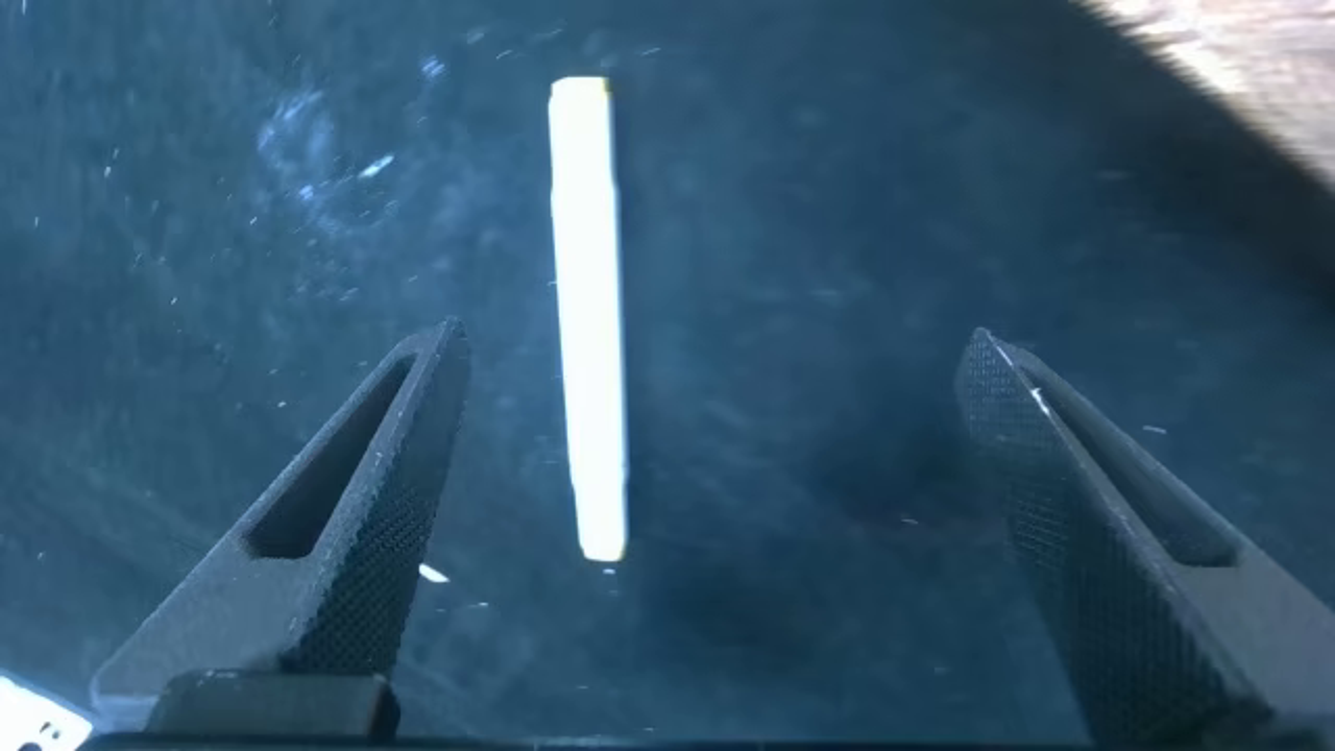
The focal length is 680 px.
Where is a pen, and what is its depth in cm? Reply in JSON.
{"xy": [589, 311], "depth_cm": 20.5}
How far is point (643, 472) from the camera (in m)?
0.234
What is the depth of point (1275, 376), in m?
0.189
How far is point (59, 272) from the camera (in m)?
0.239
